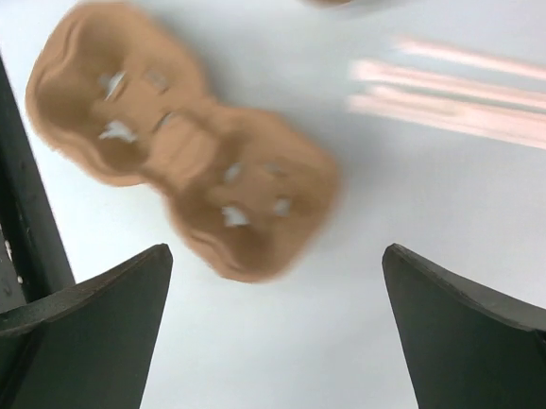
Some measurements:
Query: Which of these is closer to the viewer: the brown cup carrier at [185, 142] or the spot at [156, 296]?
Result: the spot at [156, 296]
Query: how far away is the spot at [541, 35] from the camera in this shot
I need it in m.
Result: around 0.271 metres
